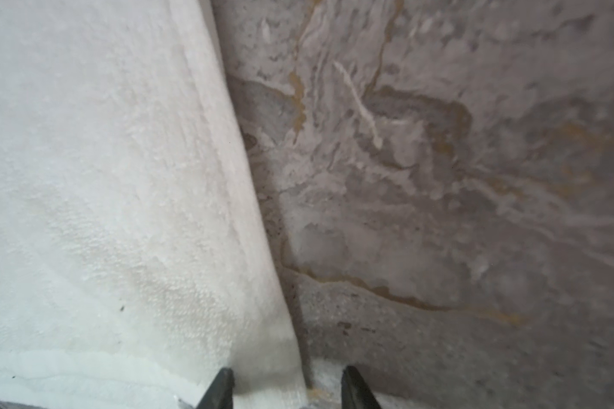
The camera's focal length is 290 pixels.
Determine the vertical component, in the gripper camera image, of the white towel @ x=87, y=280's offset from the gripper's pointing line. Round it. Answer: About 2 cm up.
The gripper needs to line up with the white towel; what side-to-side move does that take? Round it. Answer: Looks like 7 cm left.
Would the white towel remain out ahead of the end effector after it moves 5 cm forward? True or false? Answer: False
